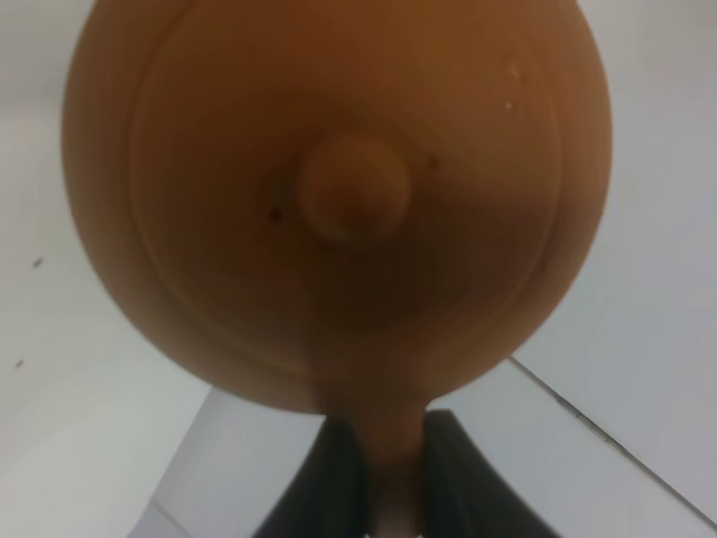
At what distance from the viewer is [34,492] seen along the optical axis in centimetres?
34.0

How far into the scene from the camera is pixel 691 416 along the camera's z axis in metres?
0.453

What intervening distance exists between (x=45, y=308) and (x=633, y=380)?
0.372 m

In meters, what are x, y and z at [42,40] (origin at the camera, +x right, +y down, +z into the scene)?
(-0.074, -0.055, 0.161)

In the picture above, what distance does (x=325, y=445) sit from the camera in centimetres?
10.2

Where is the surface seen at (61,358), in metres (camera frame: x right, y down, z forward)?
(-0.118, 0.034, 0.272)

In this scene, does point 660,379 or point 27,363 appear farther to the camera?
point 660,379

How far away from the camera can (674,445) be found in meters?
0.464

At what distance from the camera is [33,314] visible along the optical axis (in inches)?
9.26

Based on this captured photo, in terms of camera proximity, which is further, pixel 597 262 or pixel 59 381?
pixel 597 262

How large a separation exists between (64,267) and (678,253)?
0.350m

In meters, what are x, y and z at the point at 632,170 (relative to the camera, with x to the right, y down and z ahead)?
(0.165, -0.061, 0.407)

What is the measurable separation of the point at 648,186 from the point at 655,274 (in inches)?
2.25

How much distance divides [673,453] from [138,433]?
1.164 ft

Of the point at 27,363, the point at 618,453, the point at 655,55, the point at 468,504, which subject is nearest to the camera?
the point at 468,504

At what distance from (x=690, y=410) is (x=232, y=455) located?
1.191 ft

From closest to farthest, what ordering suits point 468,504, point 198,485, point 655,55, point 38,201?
point 468,504, point 38,201, point 655,55, point 198,485

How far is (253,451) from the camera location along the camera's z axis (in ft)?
1.898

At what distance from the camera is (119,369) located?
0.325 meters

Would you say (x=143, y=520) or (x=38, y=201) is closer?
(x=38, y=201)

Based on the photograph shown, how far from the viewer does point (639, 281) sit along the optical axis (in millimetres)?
433

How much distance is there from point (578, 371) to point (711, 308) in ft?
0.307

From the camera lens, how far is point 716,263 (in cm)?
41.5
